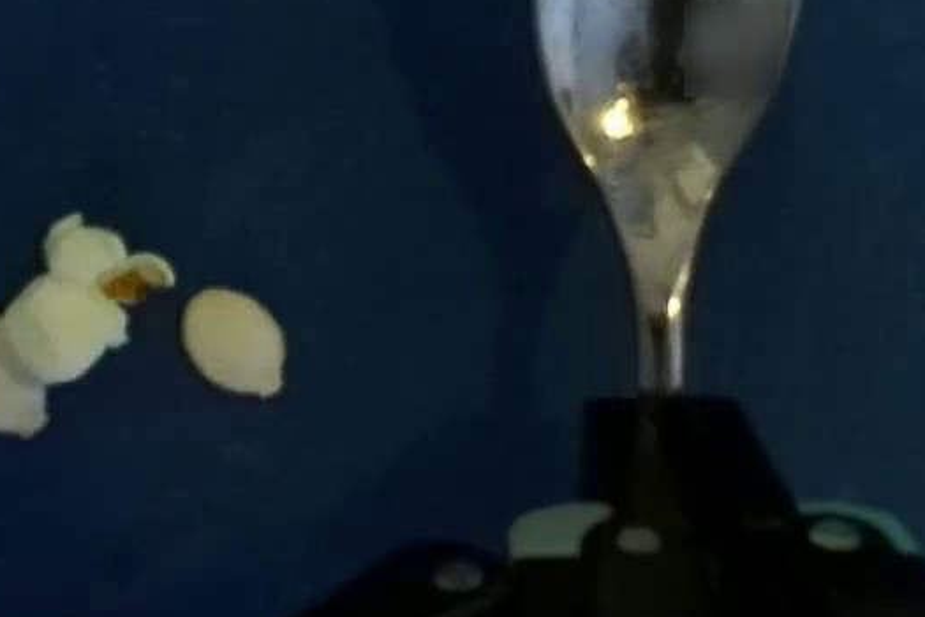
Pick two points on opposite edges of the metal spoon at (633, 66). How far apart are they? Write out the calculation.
Actual size: about 3.1 cm
Endpoints: (543, 63), (780, 72)
Apparent size = sqrt((780 - 543)^2 + (72 - 63)^2) = 237 px
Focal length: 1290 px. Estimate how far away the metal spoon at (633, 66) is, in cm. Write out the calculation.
Depth = focal length * actual size / apparent size = 1290 * 3.1 / 237 = 16.9 cm
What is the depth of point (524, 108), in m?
0.19
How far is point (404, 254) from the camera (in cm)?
18.9
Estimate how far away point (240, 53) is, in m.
0.18
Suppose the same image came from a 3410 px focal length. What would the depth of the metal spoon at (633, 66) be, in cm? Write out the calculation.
Depth = focal length * actual size / apparent size = 3410 * 3.1 / 237 = 44.6 cm
